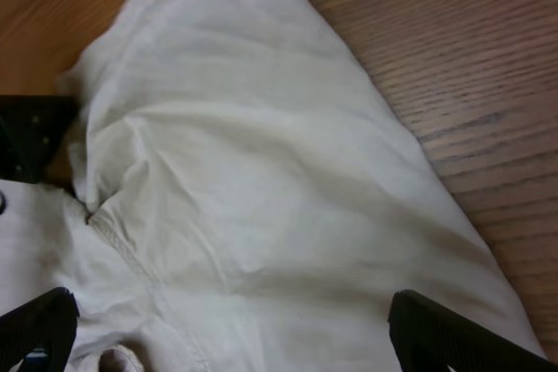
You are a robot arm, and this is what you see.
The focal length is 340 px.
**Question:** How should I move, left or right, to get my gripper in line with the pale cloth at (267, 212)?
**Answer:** Right

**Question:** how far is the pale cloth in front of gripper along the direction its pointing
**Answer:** 0.144 metres

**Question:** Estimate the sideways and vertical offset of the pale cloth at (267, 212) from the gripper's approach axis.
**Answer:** Right: 0.024 metres and down: 0.050 metres

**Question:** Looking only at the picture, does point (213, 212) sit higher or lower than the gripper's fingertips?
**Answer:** Higher

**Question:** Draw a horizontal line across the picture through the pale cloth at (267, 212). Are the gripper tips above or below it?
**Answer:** Below

